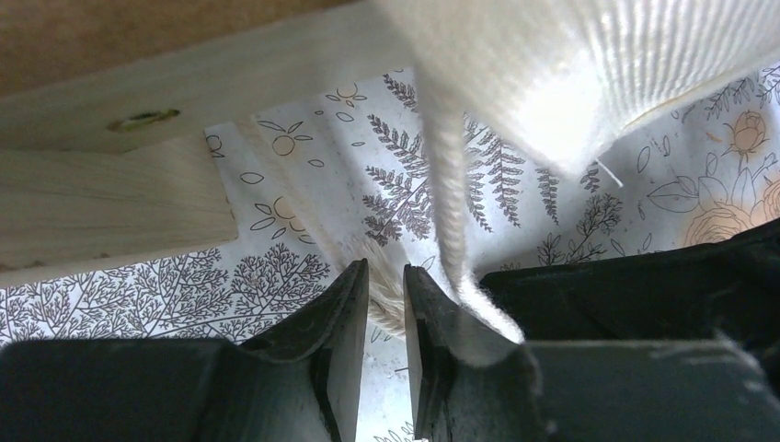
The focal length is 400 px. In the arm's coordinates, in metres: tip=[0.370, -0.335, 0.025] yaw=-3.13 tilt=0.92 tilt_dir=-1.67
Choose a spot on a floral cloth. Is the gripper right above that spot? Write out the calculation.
Floral cloth: at (694, 165)
Spot straight below the gripper: (382, 272)
Gap right in the picture ≈ 0.144 m
Gap up in the picture ≈ 0.047 m
Picture right, in the arm's axes = (cos(yaw), sin(yaw)) = (cos(-3.13), sin(-3.13)) = (-1.000, -0.012)
Picture up, in the arm's axes = (-sin(yaw), cos(yaw)) = (0.012, -1.000)
Move = gap right × picture right + gap up × picture up = 0.144 × (-1.000, -0.012) + 0.047 × (0.012, -1.000) = (-0.143, -0.049) m
Target = tip + move = (0.370, -0.335) + (-0.143, -0.049) = (0.227, -0.384) m
Length of the move = √((-0.143)² + (-0.049)²) = 0.151 m
Lined up (within 0.02 m)? 0.151 ≥ 0.02, so no
